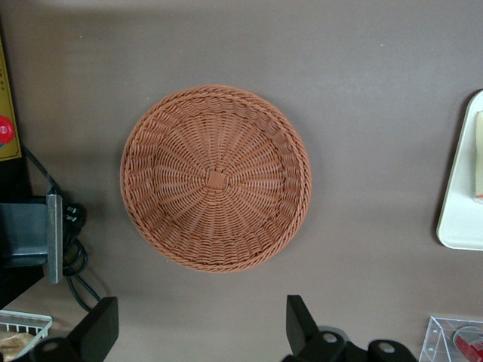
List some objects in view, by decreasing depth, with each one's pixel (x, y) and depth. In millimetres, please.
white plastic basket: [38, 326]; 574 mm
clear plastic box: [438, 345]; 554 mm
white tray: [460, 225]; 492 mm
brown wicker basket: [214, 178]; 487 mm

